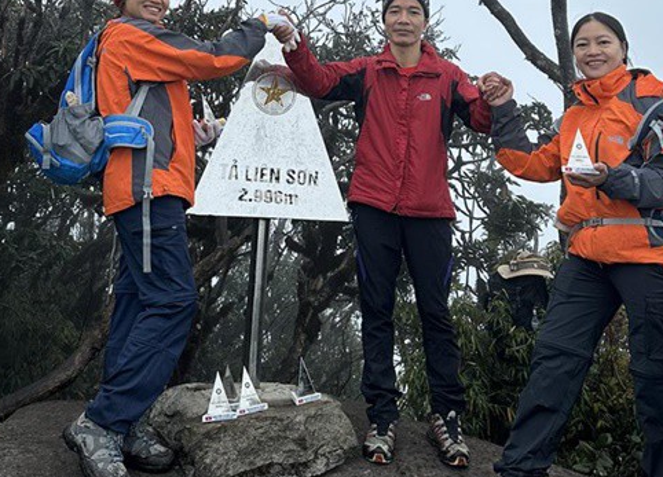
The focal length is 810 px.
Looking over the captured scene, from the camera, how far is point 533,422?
3.34 metres

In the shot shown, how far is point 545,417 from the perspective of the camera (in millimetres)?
3324

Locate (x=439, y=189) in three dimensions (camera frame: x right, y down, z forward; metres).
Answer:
(0.54, -0.25, 4.01)

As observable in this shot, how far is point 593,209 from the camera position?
3313 millimetres

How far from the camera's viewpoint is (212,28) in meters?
8.94

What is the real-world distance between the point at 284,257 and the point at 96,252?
6.49 m

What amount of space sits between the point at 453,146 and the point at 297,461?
732 cm

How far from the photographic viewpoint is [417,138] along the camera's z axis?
400 centimetres

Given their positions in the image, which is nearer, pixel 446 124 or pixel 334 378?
pixel 446 124

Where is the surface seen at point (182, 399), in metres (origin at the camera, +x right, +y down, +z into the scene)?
(-0.75, 0.81, 4.10)

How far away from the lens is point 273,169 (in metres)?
4.32

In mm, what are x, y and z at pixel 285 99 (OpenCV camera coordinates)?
(-252, -761, 4403)

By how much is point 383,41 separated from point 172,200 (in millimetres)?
8215

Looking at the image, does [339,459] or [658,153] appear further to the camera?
[339,459]

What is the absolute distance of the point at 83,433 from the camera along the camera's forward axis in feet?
10.9

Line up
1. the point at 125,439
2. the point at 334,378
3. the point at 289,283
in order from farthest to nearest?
the point at 289,283
the point at 334,378
the point at 125,439

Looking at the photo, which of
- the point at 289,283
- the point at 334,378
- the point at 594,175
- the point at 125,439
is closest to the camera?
the point at 594,175

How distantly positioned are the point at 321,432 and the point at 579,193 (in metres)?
1.66

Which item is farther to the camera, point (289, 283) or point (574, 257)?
point (289, 283)

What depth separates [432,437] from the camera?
422 cm

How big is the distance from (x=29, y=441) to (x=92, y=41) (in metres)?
1.95

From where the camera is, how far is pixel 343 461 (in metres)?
3.94

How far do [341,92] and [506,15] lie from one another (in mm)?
3180
